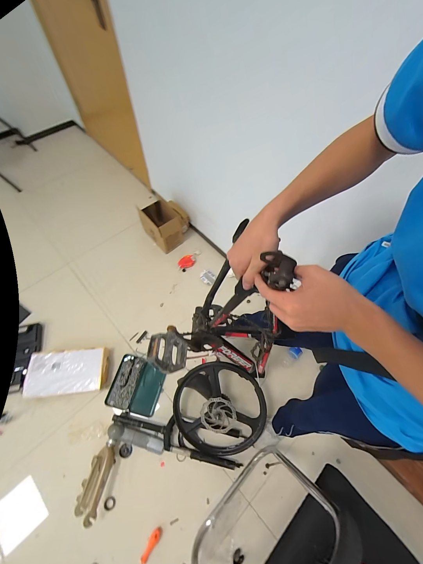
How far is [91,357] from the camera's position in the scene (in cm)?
111.8

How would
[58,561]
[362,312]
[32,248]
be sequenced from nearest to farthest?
[362,312] < [58,561] < [32,248]

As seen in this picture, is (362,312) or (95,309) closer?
(362,312)

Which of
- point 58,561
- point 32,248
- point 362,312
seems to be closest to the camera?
point 362,312

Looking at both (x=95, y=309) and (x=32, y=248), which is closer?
(x=95, y=309)

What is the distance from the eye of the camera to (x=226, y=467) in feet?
3.196

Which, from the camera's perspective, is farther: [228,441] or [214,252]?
[214,252]

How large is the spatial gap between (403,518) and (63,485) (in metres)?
1.558

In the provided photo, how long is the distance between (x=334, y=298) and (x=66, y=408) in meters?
1.387

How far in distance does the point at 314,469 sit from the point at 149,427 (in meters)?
0.773

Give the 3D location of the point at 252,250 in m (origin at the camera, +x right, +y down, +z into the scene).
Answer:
(0.061, -0.047, 0.334)

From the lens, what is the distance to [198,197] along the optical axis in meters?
1.083

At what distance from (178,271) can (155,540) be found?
1.218 m

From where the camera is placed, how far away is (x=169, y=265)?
56.89 inches

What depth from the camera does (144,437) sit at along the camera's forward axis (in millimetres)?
1016

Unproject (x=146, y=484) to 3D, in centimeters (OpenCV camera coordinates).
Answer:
(-27.9, 86.8, 95.5)

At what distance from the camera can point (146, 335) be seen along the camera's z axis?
1253 millimetres

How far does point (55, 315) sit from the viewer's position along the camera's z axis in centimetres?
124.7

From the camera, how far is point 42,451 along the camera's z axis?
1.012 m

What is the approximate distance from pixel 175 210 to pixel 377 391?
1.414 m

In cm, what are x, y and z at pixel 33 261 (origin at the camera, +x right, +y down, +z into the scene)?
(-135.8, -15.9, 169.4)

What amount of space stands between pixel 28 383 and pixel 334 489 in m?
1.266

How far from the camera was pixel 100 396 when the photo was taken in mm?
1085
